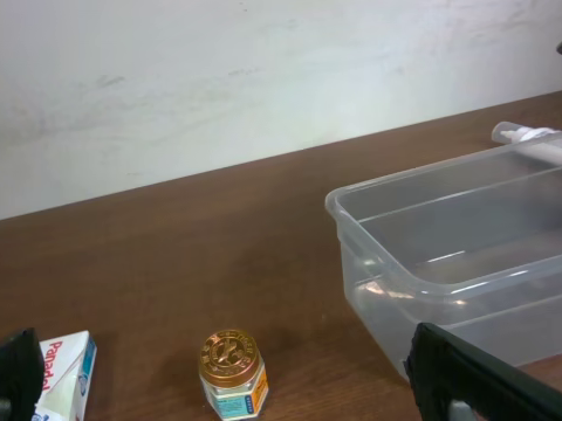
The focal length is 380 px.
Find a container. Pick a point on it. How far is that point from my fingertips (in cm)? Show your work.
Where the fingertips would meet: pixel (226, 345), depth ~ 9.5 cm
Container: pixel (232, 364), depth ~ 23.6 cm
Ahead = object depth - fingertip depth = 23.6 - 9.5 = 14.1 cm
Right of the fingertips ~ 0.2 cm
Down from the fingertips ~ 6.1 cm
Distance = sqrt(ahead**2 + right**2 + down**2) = sqrt(14.1**2 + 0.2**2 + 6.1**2) = 15.4 cm
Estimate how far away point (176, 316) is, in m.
0.351
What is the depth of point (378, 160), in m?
0.562
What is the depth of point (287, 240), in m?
0.425
